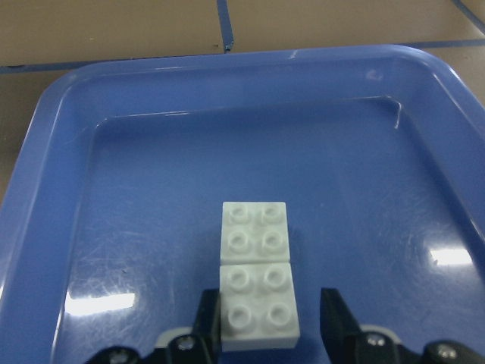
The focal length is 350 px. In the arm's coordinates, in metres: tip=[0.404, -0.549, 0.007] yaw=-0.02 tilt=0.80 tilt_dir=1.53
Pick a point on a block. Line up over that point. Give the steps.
Block: pixel (255, 227)
Going straight down, the gripper lands at: (270, 311)
Error right in the image: about -0.007 m
Error up in the image: about 0.035 m
Image right, in the arm's axes = (cos(yaw), sin(yaw)) = (cos(-0.02), sin(-0.02)) = (1.000, -0.020)
Image up, in the arm's axes = (-sin(yaw), cos(yaw)) = (0.020, 1.000)
Move = error right * image right + error up * image up = -0.007 * (1.000, -0.020) + 0.035 * (0.020, 1.000) = (-0.006, 0.035) m
New position = tip + move = (0.404, -0.549) + (-0.006, 0.035) = (0.398, -0.514) m
Distance to move = sqrt((-0.006)^2 + 0.035^2) = 0.036 m
Lined up before moving (within 0.02 m)? 0.036 >= 0.02, so no
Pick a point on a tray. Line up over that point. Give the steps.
Tray: pixel (364, 136)
Going straight down, the gripper lands at: (270, 311)
Error right in the image: about 0.071 m
Error up in the image: about 0.115 m
Image right, in the arm's axes = (cos(yaw), sin(yaw)) = (cos(-0.02), sin(-0.02)) = (1.000, -0.020)
Image up, in the arm's axes = (-sin(yaw), cos(yaw)) = (0.020, 1.000)
Move = error right * image right + error up * image up = 0.071 * (1.000, -0.020) + 0.115 * (0.020, 1.000) = (0.073, 0.114) m
New position = tip + move = (0.404, -0.549) + (0.073, 0.114) = (0.477, -0.435) m
Distance to move = sqrt(0.073^2 + 0.114^2) = 0.135 m
Lined up before moving (within 0.02 m)? 0.135 >= 0.02, so no
